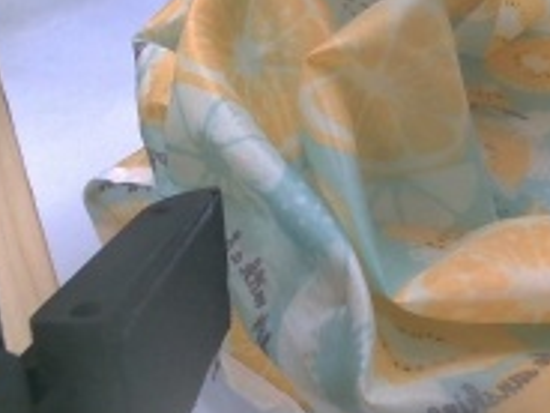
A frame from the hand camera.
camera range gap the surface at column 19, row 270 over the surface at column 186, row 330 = 20.9 centimetres.
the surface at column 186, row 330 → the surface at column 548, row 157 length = 17.6 centimetres.
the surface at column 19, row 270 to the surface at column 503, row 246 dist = 23.2 centimetres.
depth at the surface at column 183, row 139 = 14.3 centimetres.
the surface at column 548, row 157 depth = 22.0 centimetres.
